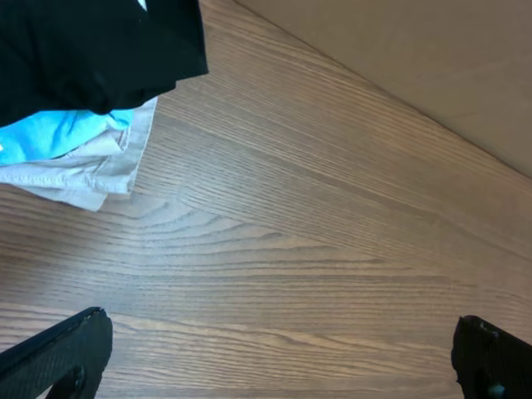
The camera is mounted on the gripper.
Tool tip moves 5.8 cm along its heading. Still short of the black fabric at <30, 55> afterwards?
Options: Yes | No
Yes
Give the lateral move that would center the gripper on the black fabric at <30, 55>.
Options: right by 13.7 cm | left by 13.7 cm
left by 13.7 cm
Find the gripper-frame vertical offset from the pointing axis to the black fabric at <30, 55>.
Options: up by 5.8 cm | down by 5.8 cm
up by 5.8 cm
